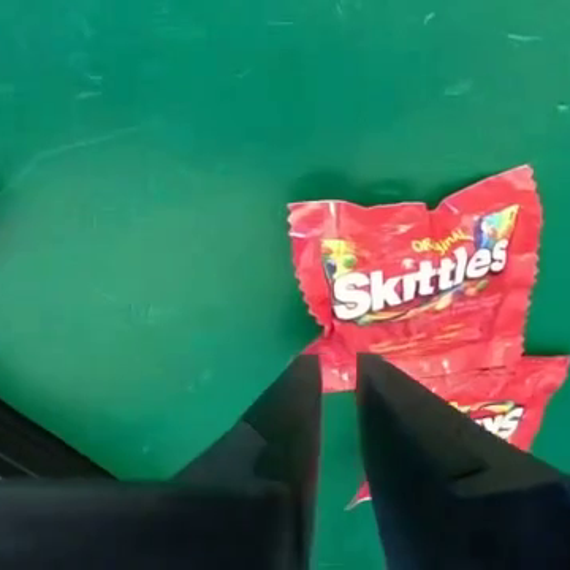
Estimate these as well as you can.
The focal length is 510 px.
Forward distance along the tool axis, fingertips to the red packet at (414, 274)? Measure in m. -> About 0.044 metres
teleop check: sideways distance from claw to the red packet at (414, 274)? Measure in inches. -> Right by 0.9 inches
